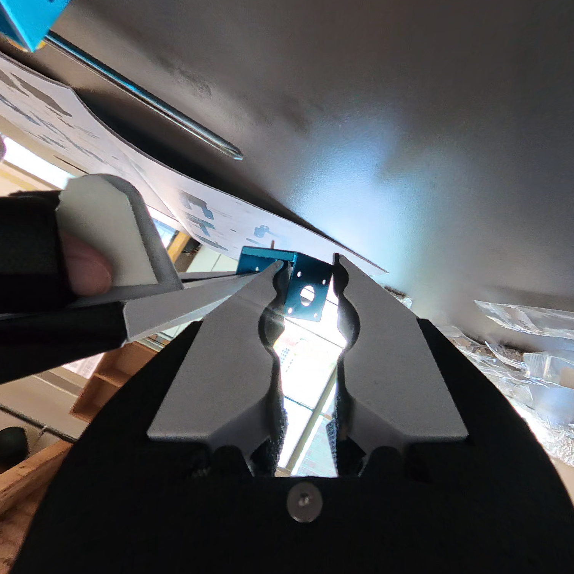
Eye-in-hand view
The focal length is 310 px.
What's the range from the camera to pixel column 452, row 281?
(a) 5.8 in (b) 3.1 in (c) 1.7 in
a
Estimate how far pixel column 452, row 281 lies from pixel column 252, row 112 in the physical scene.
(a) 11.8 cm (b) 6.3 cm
a
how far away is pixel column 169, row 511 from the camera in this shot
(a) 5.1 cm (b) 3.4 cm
a
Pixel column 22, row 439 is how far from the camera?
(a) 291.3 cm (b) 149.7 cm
a
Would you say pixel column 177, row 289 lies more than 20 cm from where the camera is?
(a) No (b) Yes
a
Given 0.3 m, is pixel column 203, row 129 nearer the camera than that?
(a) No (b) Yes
b
